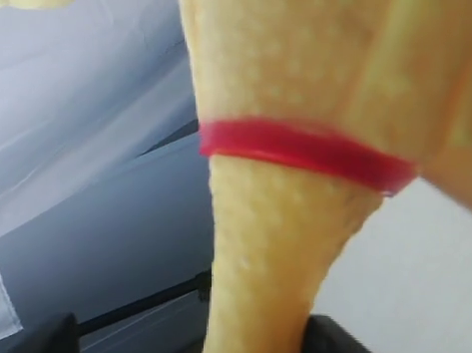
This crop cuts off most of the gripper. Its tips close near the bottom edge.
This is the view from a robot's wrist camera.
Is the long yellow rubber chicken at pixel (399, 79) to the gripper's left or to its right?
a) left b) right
b)
